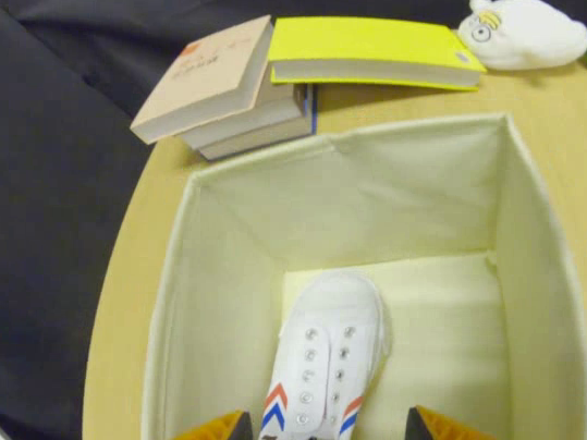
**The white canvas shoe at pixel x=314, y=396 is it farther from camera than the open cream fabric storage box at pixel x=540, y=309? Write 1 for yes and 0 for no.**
1

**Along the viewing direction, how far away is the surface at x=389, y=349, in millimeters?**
Roughly 253 mm from the viewpoint.

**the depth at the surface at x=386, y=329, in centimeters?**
Somewhere near 25.0 cm.

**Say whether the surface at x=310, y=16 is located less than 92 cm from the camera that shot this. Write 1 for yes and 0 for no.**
1

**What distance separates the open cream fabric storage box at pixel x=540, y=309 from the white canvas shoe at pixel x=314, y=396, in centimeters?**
Roughly 16.3 cm.

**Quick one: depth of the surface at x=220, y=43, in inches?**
18.0 in, roughly.

